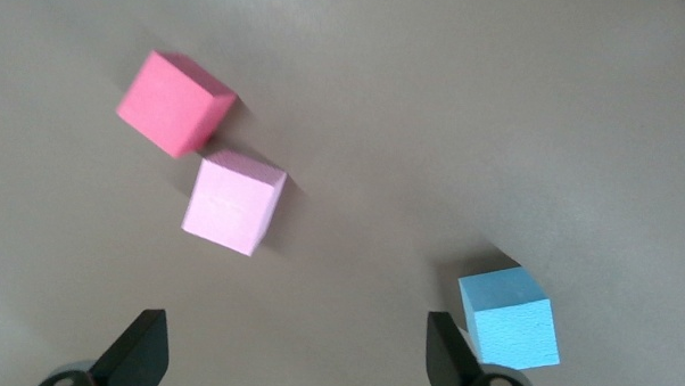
Input: Would moving the gripper right in the camera's view bring it closer to the loose pink block located at (x=233, y=202)?
Output: No.
Input: Gust hitting the loose pink block located at (x=233, y=202) on its outward-facing side: would it move right or left in the photo?
Output: Right.
Input: Which vertical rule-of-thirds line is the red cube located at (x=174, y=104) nearer to: left or right?
Output: Left.
